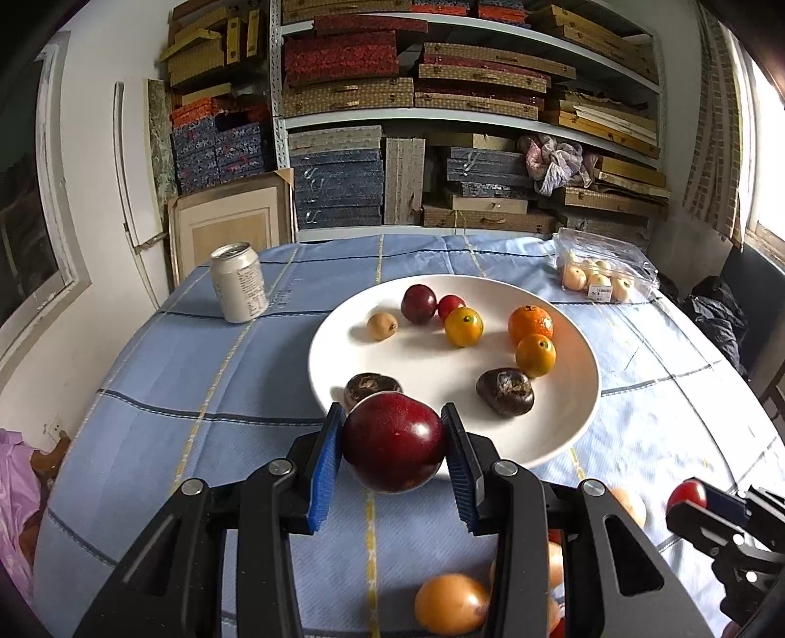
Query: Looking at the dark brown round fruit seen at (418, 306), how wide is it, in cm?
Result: I'd estimate 3.6 centimetres.
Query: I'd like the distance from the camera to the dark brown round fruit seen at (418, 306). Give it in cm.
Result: 31.1 centimetres or so.
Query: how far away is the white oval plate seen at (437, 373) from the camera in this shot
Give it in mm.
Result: The camera is 270 millimetres from the white oval plate seen at (437, 373).
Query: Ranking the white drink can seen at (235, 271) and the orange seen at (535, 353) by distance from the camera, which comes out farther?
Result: The white drink can is more distant.
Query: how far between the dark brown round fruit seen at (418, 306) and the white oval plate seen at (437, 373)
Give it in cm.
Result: My estimate is 7.7 centimetres.
